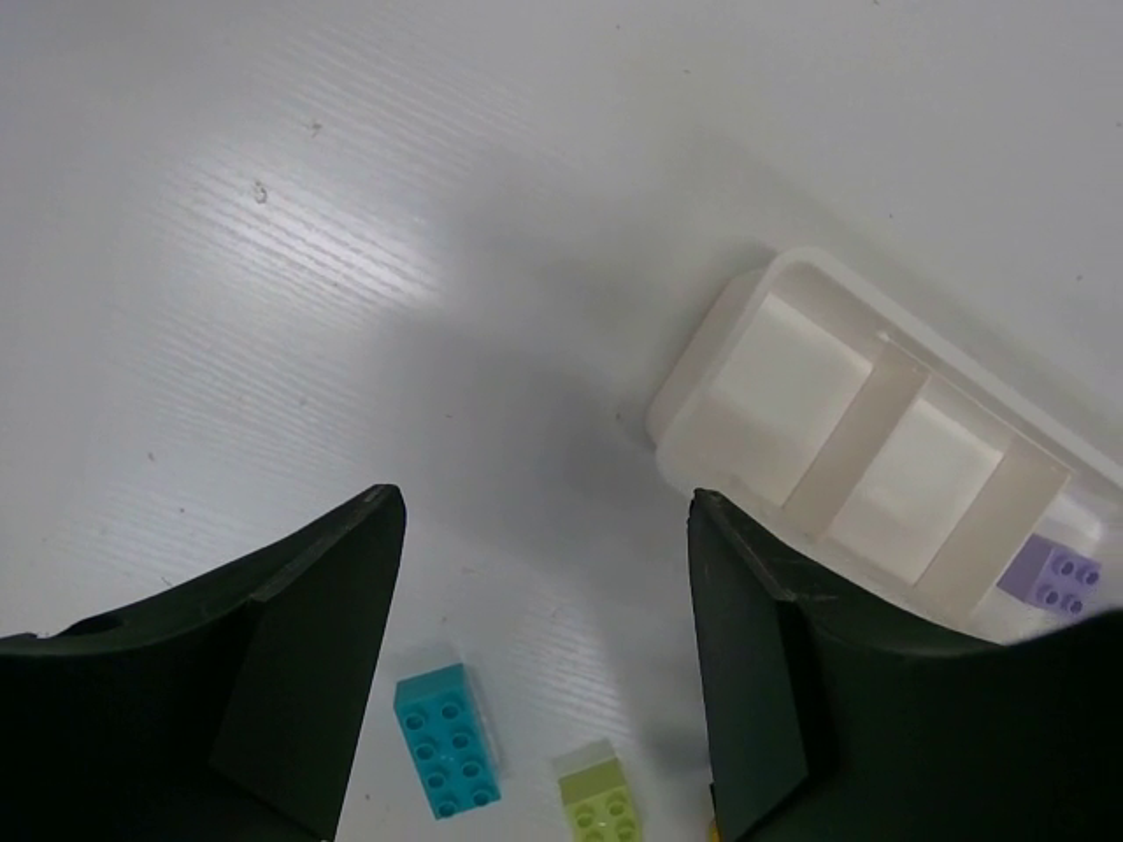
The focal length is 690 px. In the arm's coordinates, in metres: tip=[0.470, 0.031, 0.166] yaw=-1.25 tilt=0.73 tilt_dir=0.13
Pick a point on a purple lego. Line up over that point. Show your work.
Purple lego: at (1050, 577)
Going straight down, the gripper lands at: (491, 407)
Gap right in the image ~ 0.269 m
Gap up in the image ~ -0.087 m
Image right, in the arm's axes = (cos(yaw), sin(yaw)) = (cos(-1.25), sin(-1.25)) = (0.315, -0.949)
Image up, in the arm's axes = (-sin(yaw), cos(yaw)) = (0.949, 0.315)
Move = gap right * image right + gap up * image up = 0.269 * (0.315, -0.949) + (-0.087) * (0.949, 0.315) = (0.002, -0.283) m
Target = tip + move = (0.470, 0.031) + (0.002, -0.283) = (0.472, -0.252) m
Distance to move = sqrt(0.002**2 + (-0.283)**2) = 0.283 m
Lined up before the move (within 0.02 m)? 0.283 >= 0.02, so no
